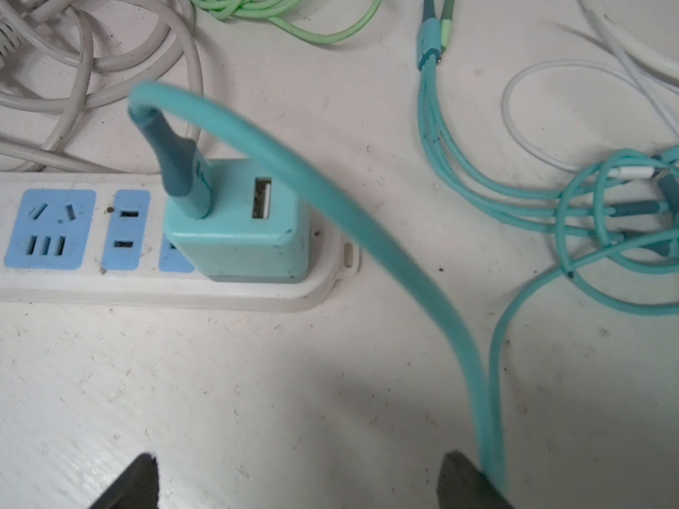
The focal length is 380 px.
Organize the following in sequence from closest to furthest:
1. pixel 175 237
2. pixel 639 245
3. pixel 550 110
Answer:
pixel 175 237 → pixel 639 245 → pixel 550 110

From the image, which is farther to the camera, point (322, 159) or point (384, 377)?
point (322, 159)

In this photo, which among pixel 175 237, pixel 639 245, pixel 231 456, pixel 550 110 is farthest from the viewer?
pixel 550 110

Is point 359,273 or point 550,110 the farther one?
point 550,110

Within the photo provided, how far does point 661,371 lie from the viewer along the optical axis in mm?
172

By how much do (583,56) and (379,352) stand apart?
0.188m

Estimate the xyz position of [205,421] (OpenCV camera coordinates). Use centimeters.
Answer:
(-5.8, 6.6, 15.6)

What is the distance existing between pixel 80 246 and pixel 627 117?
26.7cm

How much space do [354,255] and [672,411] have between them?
0.459 feet

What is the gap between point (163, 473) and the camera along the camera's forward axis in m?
0.149

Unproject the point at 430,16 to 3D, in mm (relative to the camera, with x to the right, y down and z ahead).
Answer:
(49, -123, 215)

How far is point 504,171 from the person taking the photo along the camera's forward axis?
0.198 metres

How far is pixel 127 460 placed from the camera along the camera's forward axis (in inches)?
5.90

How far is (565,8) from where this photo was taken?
0.231 metres

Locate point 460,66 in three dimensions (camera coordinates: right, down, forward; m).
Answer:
(0.065, -0.096, 0.216)

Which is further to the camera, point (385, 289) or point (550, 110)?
point (550, 110)

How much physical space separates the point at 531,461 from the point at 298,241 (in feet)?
0.417

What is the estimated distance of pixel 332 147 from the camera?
198 millimetres

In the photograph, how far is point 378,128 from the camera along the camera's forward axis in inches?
7.96

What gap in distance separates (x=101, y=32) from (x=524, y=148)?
25.1 centimetres

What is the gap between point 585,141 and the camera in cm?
20.4

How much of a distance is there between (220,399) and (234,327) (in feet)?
0.096

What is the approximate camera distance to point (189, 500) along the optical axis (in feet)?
0.483
